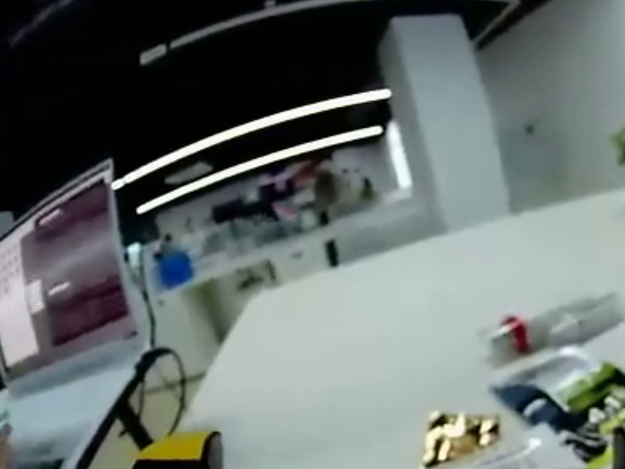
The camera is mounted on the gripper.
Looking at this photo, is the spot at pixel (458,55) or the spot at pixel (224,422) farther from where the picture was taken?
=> spot at pixel (458,55)
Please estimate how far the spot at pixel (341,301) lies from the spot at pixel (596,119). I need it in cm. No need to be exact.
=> 254
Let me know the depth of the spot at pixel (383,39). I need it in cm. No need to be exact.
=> 280
